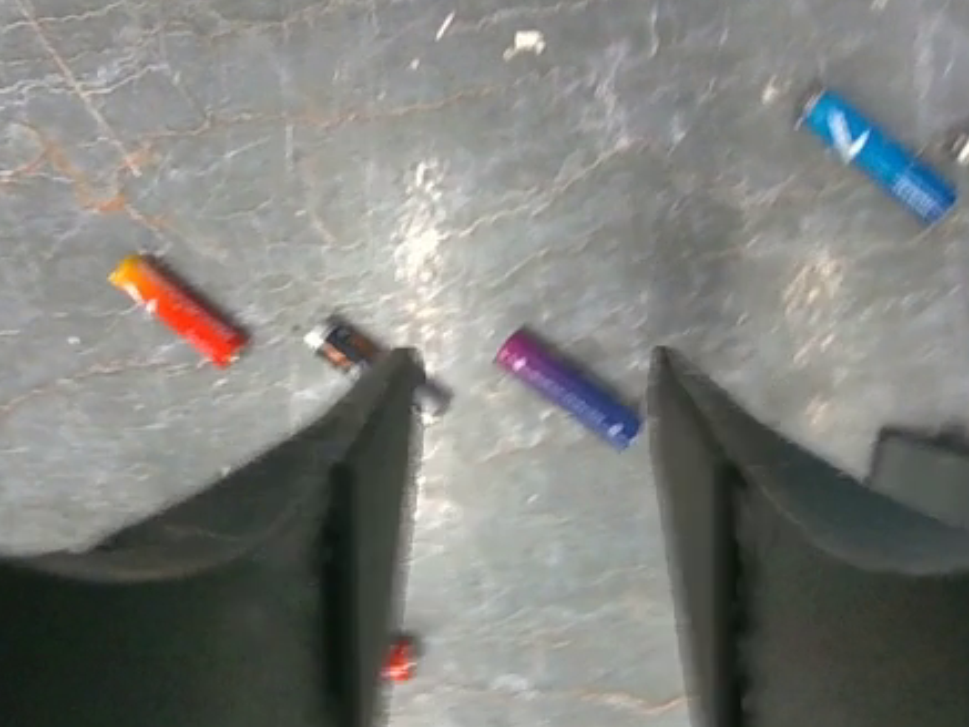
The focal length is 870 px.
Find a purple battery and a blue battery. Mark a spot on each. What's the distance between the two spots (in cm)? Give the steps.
Purple battery: at (528, 357), depth ≈ 23.7 cm
Blue battery: at (852, 136), depth ≈ 21.0 cm
Offset across the image ≈ 9.7 cm
Depth offset = 23.7 - 21.0 = 2.7 cm
Straight-line distance = sqrt(offset across the image^2 + depth offset^2) = sqrt(9.7^2 + 2.7^2) = 10.1 cm
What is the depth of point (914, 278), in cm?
22.1
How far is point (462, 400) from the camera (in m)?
0.247
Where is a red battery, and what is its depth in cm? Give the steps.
Pixel: (158, 291)
Edges: (120, 262), (238, 356)
Apparent span = sqrt((238 - 120)^2 + (356 - 262)^2) = 151 px
Physical span ≈ 4.4 cm
Depth = focal length * physical span / apparent span = 870 * 4.4 / 151 = 25.4 cm
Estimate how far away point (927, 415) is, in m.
0.225
